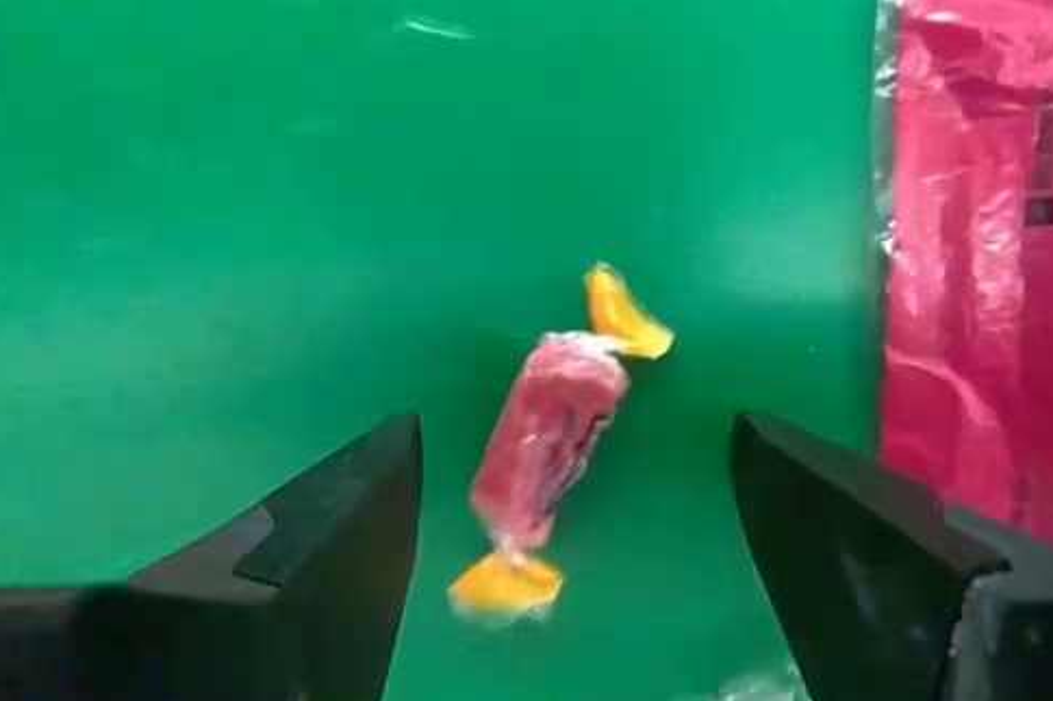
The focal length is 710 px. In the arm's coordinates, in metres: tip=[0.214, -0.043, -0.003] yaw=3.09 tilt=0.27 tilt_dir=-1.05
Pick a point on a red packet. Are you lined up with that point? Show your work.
Red packet: at (1043, 255)
Spot straight below the gripper: (591, 439)
Gap right in the image ≈ 0.067 m
Gap up in the image ≈ 0.028 m
Image right, in the arm's axes = (cos(yaw), sin(yaw)) = (cos(3.09), sin(3.09)) = (-0.999, 0.052)
Image up, in the arm's axes = (-sin(yaw), cos(yaw)) = (-0.052, -0.999)
Move = gap right · image right + gap up · image up = 0.067 · (-0.999, 0.052) + 0.028 · (-0.052, -0.999) = (-0.068, -0.024) m
Target = tip + move = (0.214, -0.043) + (-0.068, -0.024) = (0.146, -0.067) m
Length of the move = √((-0.068)² + (-0.024)²) = 0.072 m
Lined up (within 0.02 m)? 0.072 ≥ 0.02, so no
